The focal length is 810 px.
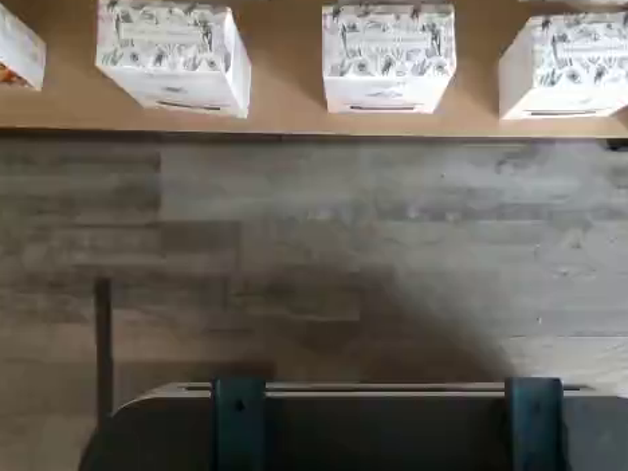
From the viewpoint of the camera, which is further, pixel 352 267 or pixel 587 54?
pixel 352 267

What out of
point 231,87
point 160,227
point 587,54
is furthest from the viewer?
point 160,227

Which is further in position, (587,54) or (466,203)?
(466,203)

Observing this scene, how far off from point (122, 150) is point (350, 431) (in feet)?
1.764

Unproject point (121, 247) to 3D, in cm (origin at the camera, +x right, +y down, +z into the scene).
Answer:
(-24.1, 1.5, 101.9)

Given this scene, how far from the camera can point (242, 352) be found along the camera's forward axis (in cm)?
100.3

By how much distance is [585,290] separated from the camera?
98.8 centimetres

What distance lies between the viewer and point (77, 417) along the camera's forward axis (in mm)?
1008

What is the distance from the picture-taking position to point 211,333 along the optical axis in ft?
3.301

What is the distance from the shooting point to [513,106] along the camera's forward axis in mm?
856

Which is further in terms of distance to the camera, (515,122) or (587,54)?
(515,122)

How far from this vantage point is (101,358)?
101.1 centimetres

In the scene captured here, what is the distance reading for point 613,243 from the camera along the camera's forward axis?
991 mm

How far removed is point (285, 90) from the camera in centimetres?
95.4

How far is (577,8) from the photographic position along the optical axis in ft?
3.152

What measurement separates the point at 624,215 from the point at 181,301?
1.828 feet

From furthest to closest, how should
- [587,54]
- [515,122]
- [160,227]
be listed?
[160,227] > [515,122] > [587,54]

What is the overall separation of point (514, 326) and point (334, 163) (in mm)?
301

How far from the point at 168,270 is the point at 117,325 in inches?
3.68

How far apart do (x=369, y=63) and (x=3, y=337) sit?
58.6cm

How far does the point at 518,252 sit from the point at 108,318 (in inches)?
20.37

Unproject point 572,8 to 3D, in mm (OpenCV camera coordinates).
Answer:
(301, -263, 957)

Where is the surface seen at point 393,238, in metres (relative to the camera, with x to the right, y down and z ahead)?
(0.099, 0.003, 1.003)
